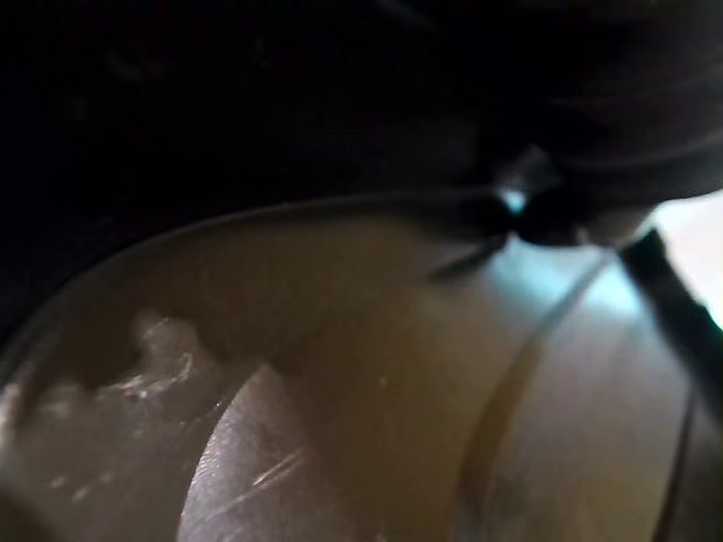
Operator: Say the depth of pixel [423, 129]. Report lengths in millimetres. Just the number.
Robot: 102
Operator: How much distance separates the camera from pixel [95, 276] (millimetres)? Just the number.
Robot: 96
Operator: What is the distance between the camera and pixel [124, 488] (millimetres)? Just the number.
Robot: 102
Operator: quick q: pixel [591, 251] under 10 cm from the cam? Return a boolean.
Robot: False
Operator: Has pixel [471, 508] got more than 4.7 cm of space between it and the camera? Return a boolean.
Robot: True
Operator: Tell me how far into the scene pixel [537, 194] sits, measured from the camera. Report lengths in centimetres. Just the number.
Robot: 13.7
